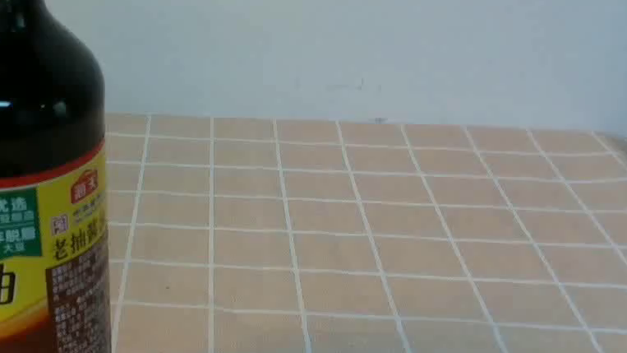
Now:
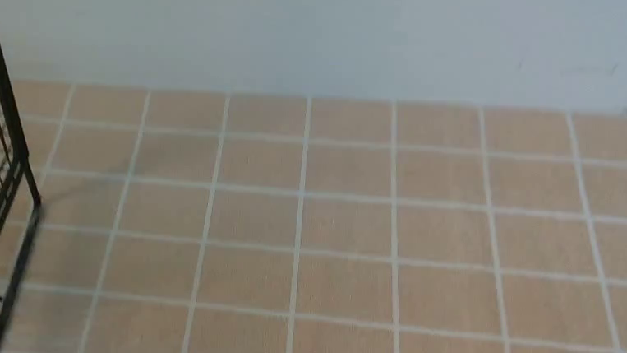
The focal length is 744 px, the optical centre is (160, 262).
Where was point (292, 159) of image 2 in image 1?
[136, 146]
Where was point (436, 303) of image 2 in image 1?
[241, 215]
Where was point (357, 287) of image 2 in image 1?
[182, 208]
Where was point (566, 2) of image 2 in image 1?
[316, 31]
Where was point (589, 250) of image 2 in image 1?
[350, 187]
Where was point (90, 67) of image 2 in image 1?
out of view
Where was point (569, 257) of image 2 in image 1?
[336, 190]
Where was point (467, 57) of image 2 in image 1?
[258, 77]
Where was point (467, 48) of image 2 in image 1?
[257, 70]
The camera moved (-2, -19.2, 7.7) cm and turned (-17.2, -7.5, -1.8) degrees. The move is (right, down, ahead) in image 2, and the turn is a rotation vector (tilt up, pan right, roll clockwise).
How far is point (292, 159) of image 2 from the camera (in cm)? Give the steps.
Same point in image 1: (136, 146)
Lens distortion: small
With the camera's turn undone = (136, 146) rotated by (17.2, 7.5, 1.8) degrees = (245, -103)
Disparity in y = -103 - 159 = -262 px
Pixels from centre = -103 - 262 = -365 px
Depth = (focal length × move down - pixels from centre × move ahead) / disparity = (744 × (-19.2) - (-365) × 7.7) / (-262) = (-14284.8 - (-2810.5)) / (-262) = -11474.3 / (-262) = 43.8 cm
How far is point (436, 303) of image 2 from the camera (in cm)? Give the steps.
Same point in image 1: (241, 215)
Lens distortion: small
With the camera's turn undone = (241, 215) rotated by (17.2, 7.5, 1.8) degrees = (357, -21)
Disparity in y = -21 - 303 = -324 px
Pixels from centre = -21 - 262 = -283 px
Depth = (focal length × move down - pixels from centre × move ahead) / disparity = (744 × (-19.2) - (-283) × 7.7) / (-324) = (-14284.8 - (-2179.1)) / (-324) = -12105.7 / (-324) = 37.4 cm
